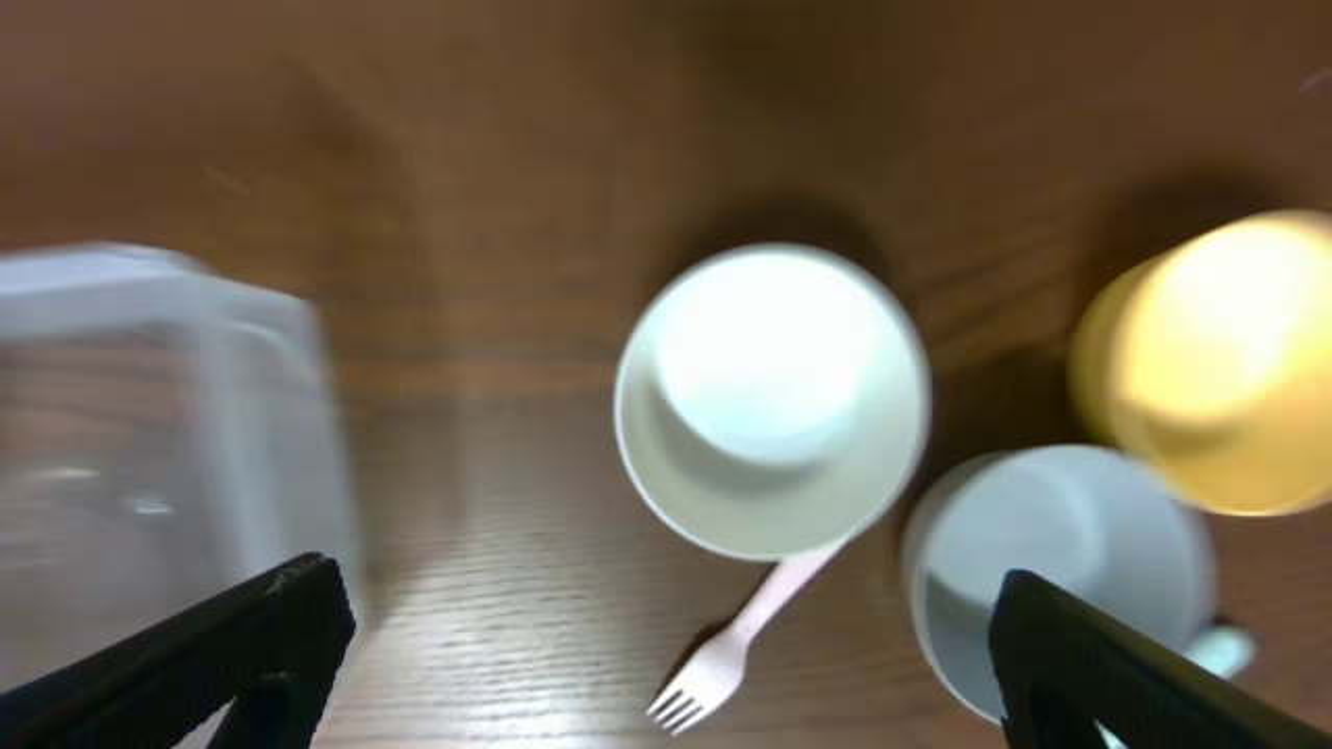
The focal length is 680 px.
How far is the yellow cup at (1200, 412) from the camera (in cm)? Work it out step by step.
True size ~ 11.8 cm
Edges: (1200, 238), (1200, 506)
Size in the image = 506 - 238 = 268 px
Distance = focal length * true size / size in the image = 680 * 11.8 / 268 = 29.9 cm
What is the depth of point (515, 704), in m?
0.311
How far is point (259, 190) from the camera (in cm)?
28.9
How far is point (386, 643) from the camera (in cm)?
30.6
